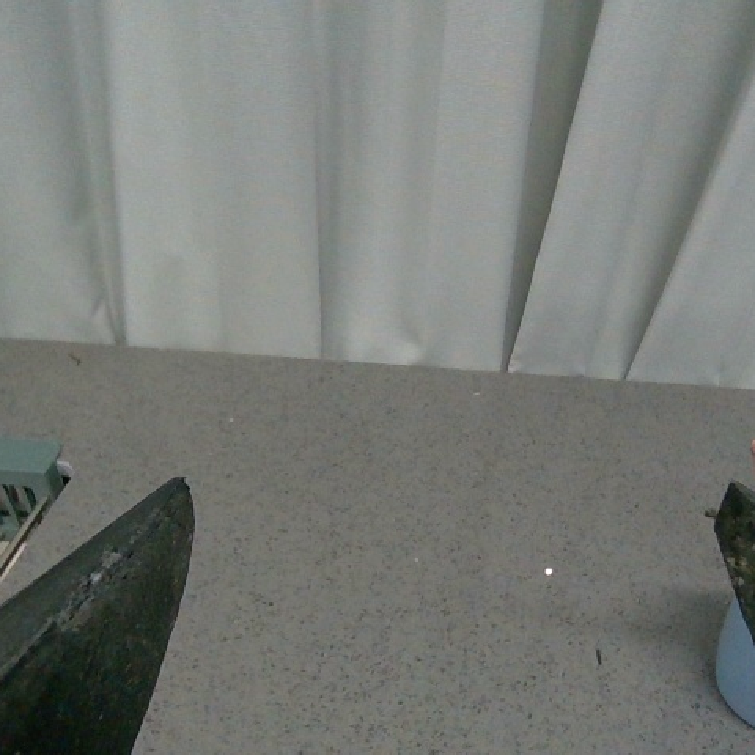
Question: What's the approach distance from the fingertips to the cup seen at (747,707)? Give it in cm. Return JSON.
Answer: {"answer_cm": 14.4}

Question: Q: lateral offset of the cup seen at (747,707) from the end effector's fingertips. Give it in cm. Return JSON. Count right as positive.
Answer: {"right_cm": 19.3}

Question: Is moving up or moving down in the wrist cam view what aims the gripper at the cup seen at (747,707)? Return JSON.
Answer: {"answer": "down"}

